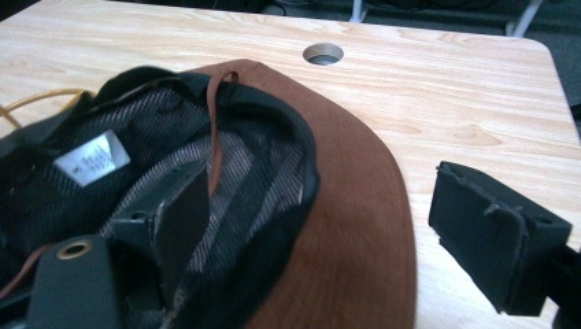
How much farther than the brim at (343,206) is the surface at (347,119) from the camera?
6.1 cm

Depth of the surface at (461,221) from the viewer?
8.5 cm

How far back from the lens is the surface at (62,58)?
41.3 cm

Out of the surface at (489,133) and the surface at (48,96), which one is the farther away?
the surface at (48,96)

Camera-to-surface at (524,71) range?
31.5 cm

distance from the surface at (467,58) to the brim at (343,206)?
25.0 cm

